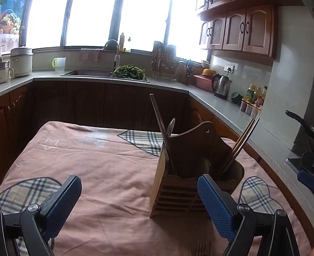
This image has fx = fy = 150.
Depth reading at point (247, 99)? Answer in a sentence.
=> Along the camera's viewing axis, point (247, 99) is 3.8 feet out.
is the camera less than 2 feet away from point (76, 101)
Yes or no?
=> No.
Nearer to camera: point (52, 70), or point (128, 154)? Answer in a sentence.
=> In the depth comparison of point (52, 70) and point (128, 154), the closer one is point (128, 154).
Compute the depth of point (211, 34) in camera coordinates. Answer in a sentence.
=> Along the camera's viewing axis, point (211, 34) is 4.5 feet out.
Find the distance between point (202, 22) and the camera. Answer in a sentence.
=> The depth at point (202, 22) is 5.0 feet.
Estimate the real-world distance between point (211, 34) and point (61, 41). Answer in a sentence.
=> A string stretched from point (211, 34) to point (61, 41) would measure 5.9 feet.
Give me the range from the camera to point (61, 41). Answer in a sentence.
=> The distance from the camera to point (61, 41) is 4.8 feet.
